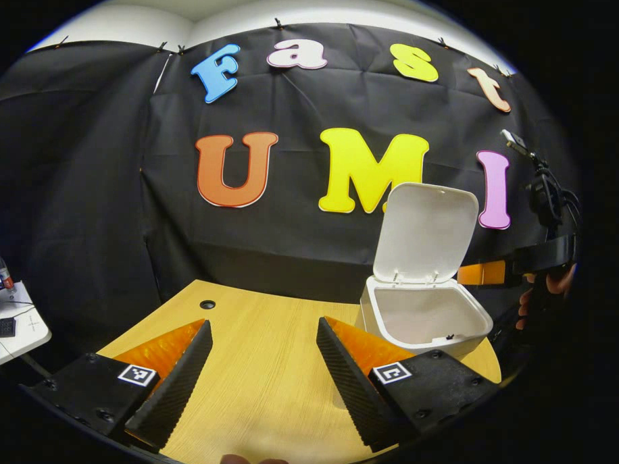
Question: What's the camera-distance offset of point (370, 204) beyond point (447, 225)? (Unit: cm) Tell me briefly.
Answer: 32.5 centimeters, approximately.

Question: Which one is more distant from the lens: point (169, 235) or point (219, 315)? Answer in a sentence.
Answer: Point (169, 235) sits farther back.

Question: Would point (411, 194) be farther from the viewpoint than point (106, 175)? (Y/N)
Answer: N

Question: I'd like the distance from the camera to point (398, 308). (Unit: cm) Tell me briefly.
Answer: 33.8 centimeters from the camera.

